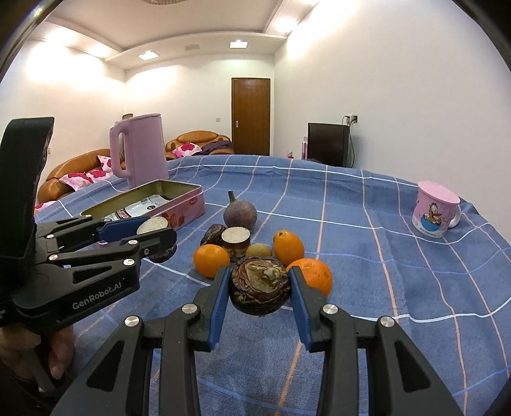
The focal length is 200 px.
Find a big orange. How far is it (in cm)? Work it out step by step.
Pixel: (288, 247)
Opposite edges: (274, 253), (300, 240)
Apparent size = √((300 - 274)² + (253 - 240)²) = 29 px
Real size ≈ 3.2 cm
Distance from the camera = focal length × real size / apparent size = 200 × 3.2 / 29 = 22.1 cm
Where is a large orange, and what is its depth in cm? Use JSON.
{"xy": [316, 273], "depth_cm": 16.0}
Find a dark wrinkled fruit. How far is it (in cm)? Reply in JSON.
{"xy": [259, 286], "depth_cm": 10.2}
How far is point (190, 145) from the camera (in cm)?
333.1
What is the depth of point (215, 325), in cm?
7.2
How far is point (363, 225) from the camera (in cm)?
29.9
